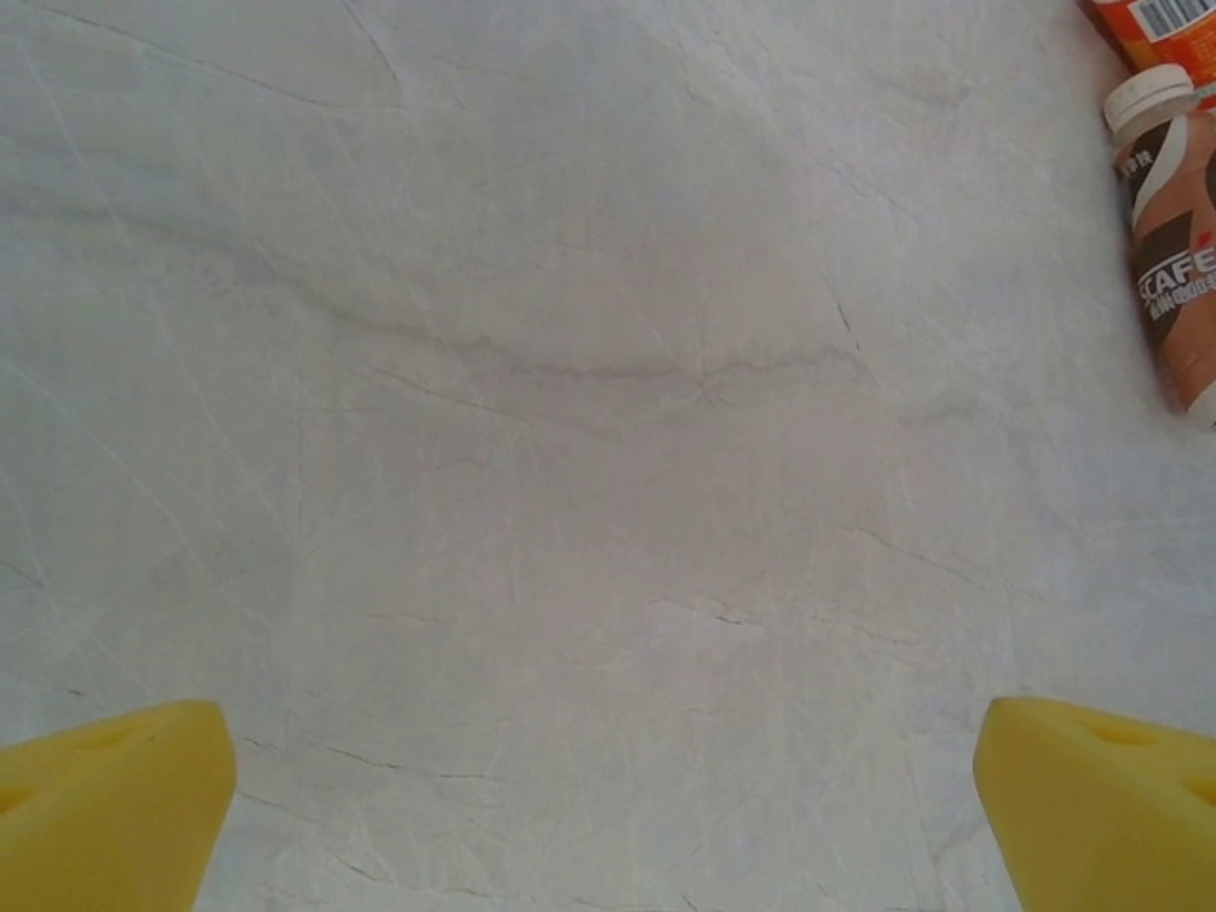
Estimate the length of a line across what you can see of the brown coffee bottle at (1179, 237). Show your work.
Real size ≈ 16.6 cm
Opposite edges: (1151, 67), (1211, 427)
Apparent size = √((1211 − 1151)² + (427 − 67)²) = 365 px
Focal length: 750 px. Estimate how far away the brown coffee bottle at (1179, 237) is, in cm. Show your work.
Distance from the camera = focal length × real size ÷ apparent size = 750 × 16.6 ÷ 365 = 34.1 cm
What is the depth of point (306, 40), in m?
0.191
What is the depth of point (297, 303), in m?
0.181
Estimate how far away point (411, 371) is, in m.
0.190
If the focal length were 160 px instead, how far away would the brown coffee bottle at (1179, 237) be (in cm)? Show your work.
Distance from the camera = focal length × real size ÷ apparent size = 160 × 16.6 ÷ 365 = 7.3 cm
